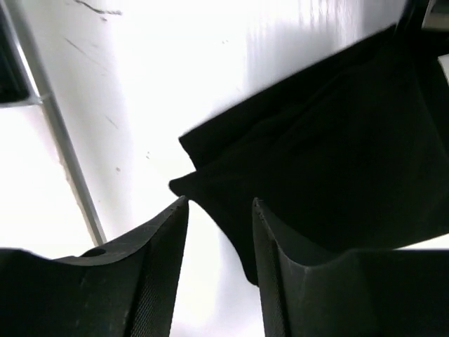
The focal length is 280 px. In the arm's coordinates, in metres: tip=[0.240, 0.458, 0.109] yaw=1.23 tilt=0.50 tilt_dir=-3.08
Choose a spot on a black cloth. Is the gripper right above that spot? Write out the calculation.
Black cloth: pixel (340, 147)
Spot straight below the gripper: (246, 149)
Offset right in the image: about 0.072 m
Offset up in the image: about 0.007 m
Image right, in the arm's axes = (cos(yaw), sin(yaw)) = (cos(1.23), sin(1.23)) = (0.334, 0.942)
Image up, in the arm's axes = (-sin(yaw), cos(yaw)) = (-0.942, 0.334)
Move = offset right * image right + offset up * image up = 0.072 * (0.334, 0.942) + 0.007 * (-0.942, 0.334) = (0.017, 0.070) m
New position = tip + move = (0.240, 0.458) + (0.017, 0.070) = (0.257, 0.528) m
Distance to move = sqrt(0.017^2 + 0.070^2) = 0.072 m
Lined up (within 0.02 m)? 0.072 >= 0.02, so no
